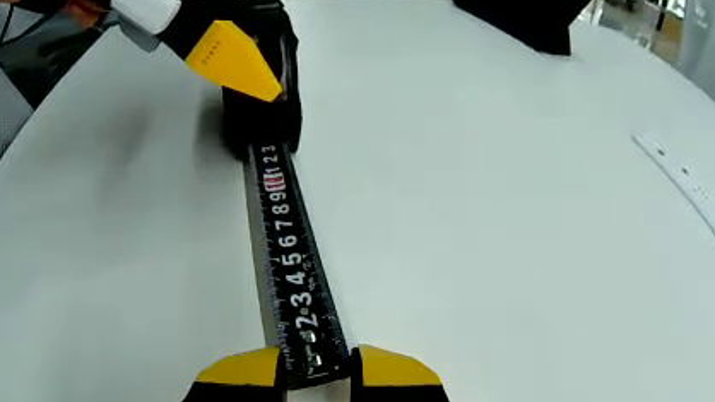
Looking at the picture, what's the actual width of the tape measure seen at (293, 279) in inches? around 1.0 inches
